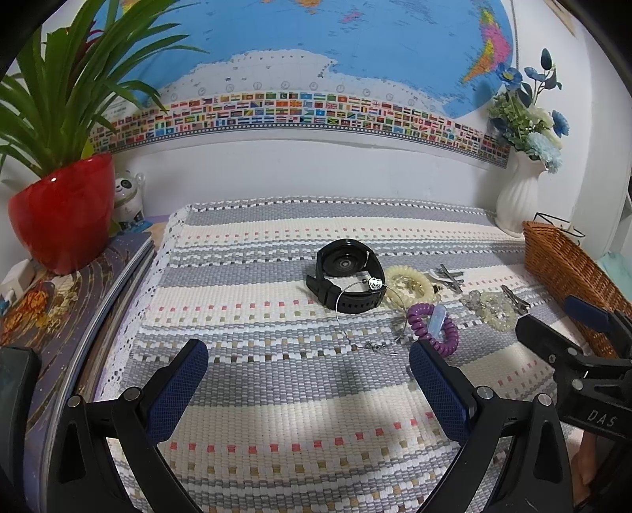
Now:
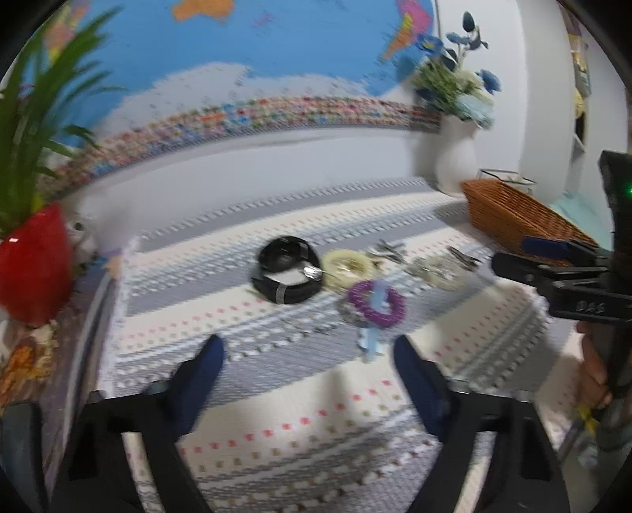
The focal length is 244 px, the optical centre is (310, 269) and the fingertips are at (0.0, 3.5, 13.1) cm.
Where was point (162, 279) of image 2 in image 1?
[207, 257]
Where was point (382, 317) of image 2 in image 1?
[436, 344]
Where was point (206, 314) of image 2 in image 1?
[249, 303]
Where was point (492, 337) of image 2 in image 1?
[531, 386]
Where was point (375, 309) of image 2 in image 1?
[432, 335]
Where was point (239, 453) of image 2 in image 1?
[259, 462]
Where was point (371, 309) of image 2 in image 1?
[429, 334]
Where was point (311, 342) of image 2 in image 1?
[360, 357]
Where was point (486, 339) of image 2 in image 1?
[526, 387]
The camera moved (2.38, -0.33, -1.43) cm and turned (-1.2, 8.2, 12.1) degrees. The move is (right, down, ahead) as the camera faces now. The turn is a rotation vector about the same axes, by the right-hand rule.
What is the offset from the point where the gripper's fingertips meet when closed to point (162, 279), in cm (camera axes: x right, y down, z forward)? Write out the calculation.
Same point in image 1: (207, 257)
Lens distortion: too large to triangulate
Depth by eye ≈ 25.7 cm
Right of the camera ≈ -17.9 cm
Down from the camera ≈ 1.2 cm
From the fingertips = (right, down, depth) - fingertips = (-17.9, 1.2, 25.7) - (0.0, 3.5, 13.1) = (-17.9, -2.3, 12.6) cm
Between the fingers? no
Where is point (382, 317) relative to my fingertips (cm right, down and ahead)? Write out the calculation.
Same point in image 1: (436, 344)
Lens distortion: too large to triangulate
Depth by eye ≈ 19.0 cm
Right of the camera ≈ 5.9 cm
Down from the camera ≈ 3.8 cm
From the fingertips = (right, down, depth) - fingertips = (5.9, 3.8, 19.0) - (0.0, 3.5, 13.1) = (5.9, 0.3, 5.9) cm
Between the fingers? no
